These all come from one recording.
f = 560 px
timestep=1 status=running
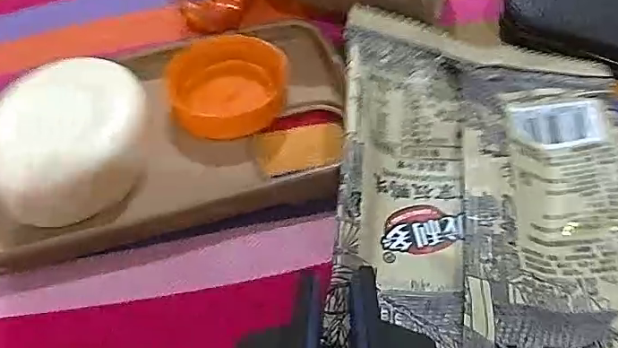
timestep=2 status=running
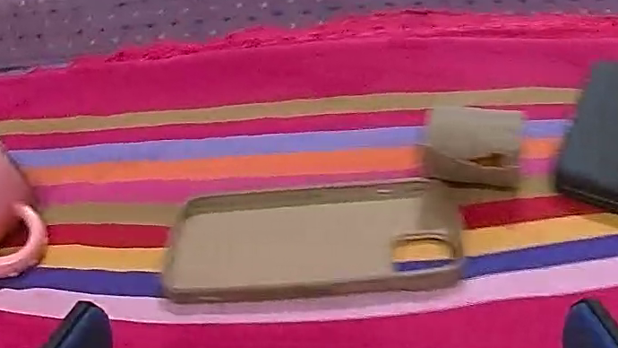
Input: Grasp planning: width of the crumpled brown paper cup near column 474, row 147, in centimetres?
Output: 5.3 cm
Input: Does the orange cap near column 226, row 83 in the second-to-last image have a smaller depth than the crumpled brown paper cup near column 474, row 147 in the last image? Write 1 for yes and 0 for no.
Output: 1
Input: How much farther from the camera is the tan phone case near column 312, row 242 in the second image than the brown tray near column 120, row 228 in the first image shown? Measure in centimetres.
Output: 13.3 cm
